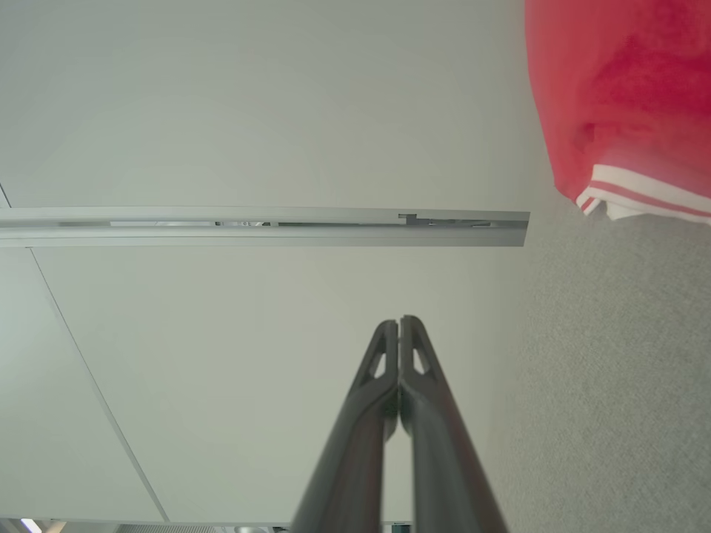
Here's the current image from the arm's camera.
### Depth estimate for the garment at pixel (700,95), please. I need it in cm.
12.8

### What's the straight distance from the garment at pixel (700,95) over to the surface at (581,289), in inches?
6.3

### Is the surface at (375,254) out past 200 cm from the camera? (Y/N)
N.

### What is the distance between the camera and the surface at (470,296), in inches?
28.8

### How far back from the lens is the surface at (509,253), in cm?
68.5

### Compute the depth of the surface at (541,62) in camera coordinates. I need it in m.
0.212

